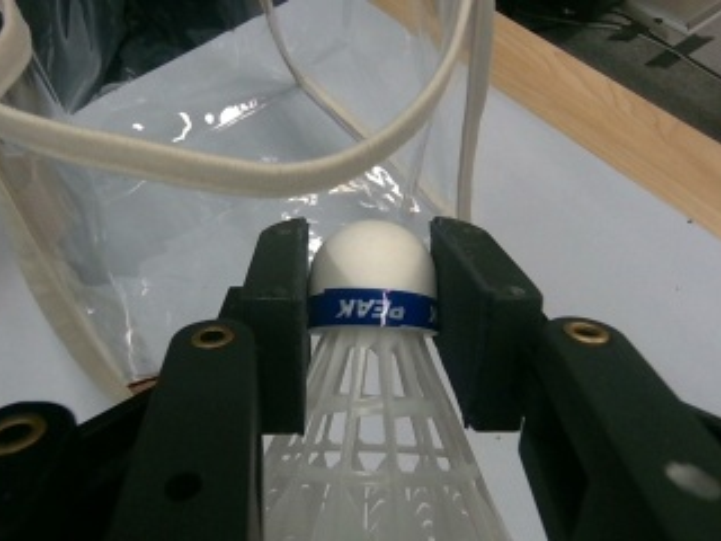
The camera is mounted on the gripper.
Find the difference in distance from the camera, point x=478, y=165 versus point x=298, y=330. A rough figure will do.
I'd say 0.29 meters.

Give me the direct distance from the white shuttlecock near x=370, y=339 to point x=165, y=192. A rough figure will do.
~0.32 meters

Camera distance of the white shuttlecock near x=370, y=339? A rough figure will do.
0.10 meters or so.

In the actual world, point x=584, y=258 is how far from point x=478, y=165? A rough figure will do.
approx 0.10 meters

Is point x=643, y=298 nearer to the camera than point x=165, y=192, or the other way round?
The closer one is point x=643, y=298.

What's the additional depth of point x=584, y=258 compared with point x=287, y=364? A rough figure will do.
Something like 0.25 meters.

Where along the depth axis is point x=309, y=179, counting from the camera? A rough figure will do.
Maybe 0.11 meters.

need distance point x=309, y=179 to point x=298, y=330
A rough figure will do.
Around 0.05 meters, point to point.

